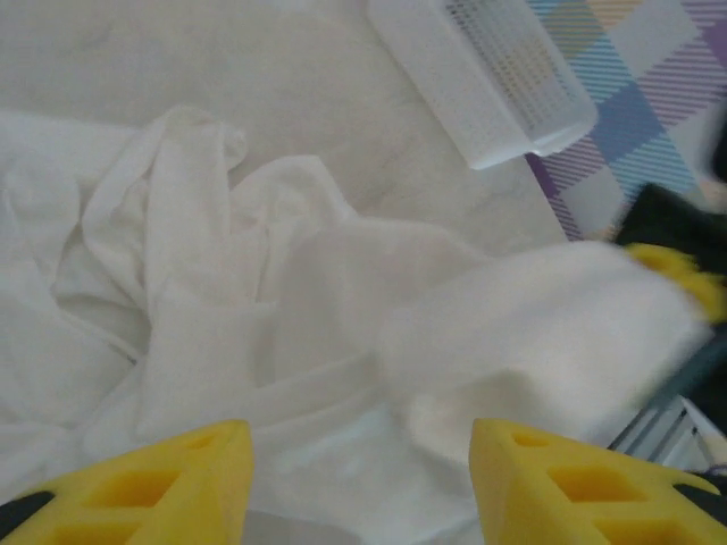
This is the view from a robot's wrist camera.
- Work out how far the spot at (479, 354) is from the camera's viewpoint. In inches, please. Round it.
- About 5 in.
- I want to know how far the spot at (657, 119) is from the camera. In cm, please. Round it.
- Its depth is about 63 cm.
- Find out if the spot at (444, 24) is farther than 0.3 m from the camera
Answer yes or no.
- yes
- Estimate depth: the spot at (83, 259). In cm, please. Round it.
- 30 cm from the camera.
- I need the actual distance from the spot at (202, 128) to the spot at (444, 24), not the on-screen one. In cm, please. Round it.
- My estimate is 31 cm.
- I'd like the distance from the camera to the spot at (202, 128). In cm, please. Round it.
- 39 cm from the camera.
